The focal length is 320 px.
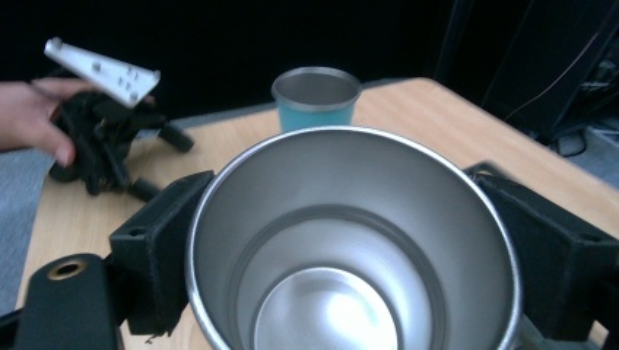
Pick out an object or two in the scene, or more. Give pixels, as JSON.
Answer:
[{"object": "cup", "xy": [351, 248]}]

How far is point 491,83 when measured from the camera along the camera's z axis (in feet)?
4.201

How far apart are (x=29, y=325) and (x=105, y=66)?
0.310 metres

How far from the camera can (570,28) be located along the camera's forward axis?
3.593ft

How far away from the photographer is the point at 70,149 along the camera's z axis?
28.9 centimetres

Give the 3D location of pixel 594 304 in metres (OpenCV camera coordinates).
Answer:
(0.058, 0.026, 0.064)

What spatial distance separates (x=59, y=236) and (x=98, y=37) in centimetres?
65.7

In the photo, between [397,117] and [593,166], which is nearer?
[397,117]

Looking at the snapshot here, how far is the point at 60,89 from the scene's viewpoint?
1.052ft

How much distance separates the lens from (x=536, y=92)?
1.255 metres

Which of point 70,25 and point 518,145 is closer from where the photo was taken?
point 518,145

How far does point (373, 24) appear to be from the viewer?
114.5 centimetres

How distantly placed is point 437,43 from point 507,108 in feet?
1.381

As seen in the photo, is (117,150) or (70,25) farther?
(70,25)

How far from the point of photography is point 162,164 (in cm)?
39.5

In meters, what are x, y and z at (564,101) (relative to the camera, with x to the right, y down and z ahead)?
(1.010, -0.294, 1.239)

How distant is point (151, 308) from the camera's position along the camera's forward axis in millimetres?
65

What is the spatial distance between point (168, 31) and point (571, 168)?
35.47 inches
